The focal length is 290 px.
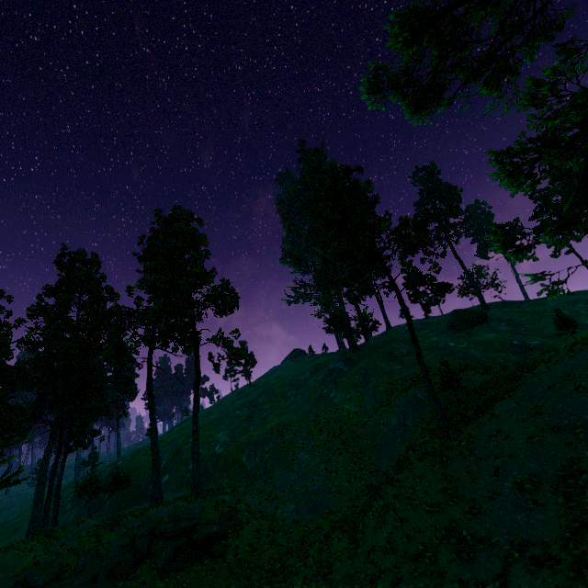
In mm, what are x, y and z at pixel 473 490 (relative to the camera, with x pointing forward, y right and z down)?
(15422, 9422, 10289)

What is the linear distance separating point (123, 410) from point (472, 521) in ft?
274

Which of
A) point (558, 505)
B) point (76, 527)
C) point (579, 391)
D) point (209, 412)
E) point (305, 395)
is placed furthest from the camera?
point (209, 412)

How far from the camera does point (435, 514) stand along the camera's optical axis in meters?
15.5

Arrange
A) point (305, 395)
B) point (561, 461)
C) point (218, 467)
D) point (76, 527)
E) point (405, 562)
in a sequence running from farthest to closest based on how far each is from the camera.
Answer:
1. point (305, 395)
2. point (218, 467)
3. point (76, 527)
4. point (405, 562)
5. point (561, 461)

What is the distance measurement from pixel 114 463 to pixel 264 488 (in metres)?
37.4

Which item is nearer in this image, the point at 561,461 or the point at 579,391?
the point at 561,461

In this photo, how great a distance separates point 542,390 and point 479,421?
159 inches

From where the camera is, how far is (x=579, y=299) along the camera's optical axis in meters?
41.3

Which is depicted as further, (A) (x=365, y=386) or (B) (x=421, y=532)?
(A) (x=365, y=386)

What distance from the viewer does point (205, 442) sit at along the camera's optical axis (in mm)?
42594

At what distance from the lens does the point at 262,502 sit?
25.1 metres

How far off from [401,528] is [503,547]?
5.13 metres

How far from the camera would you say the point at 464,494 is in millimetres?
15547

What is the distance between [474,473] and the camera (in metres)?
16.2

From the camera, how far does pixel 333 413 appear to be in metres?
35.0

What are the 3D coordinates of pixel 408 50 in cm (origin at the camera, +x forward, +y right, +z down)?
(674, 262, -557)

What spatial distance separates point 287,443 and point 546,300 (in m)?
45.3

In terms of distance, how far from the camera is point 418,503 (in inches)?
646

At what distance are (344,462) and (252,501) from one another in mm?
8637

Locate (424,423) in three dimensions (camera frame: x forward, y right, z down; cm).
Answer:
(2405, 1071, 1056)

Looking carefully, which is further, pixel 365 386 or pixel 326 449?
pixel 365 386

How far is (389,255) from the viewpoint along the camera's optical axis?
25734mm
